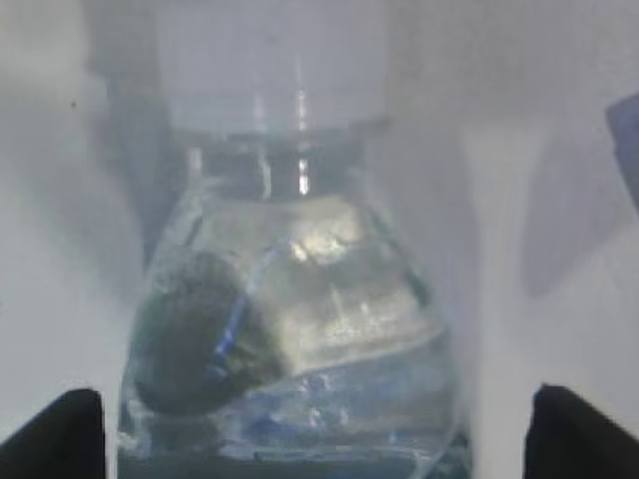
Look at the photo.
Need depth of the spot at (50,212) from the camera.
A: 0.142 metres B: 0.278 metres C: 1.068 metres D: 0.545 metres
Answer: A
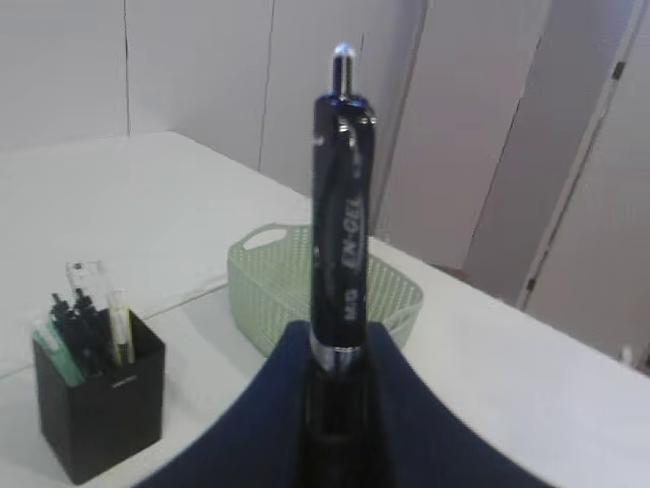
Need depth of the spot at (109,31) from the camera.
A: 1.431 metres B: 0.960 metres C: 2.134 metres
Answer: B
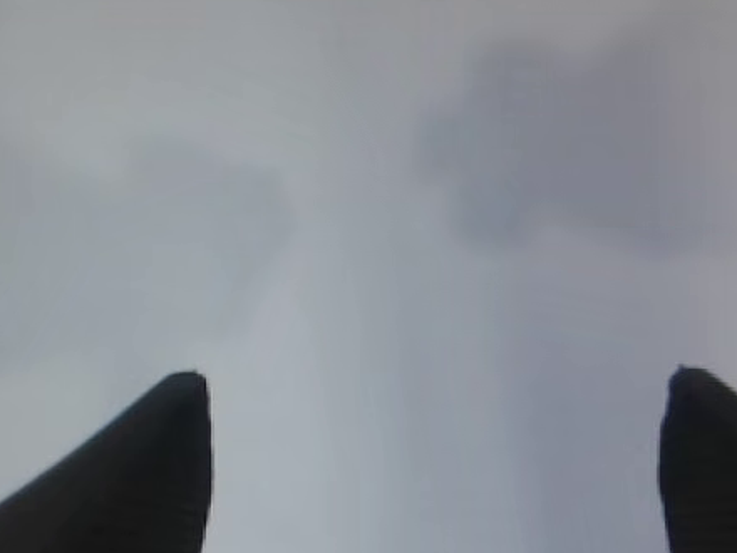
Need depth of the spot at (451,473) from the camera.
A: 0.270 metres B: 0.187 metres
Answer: A
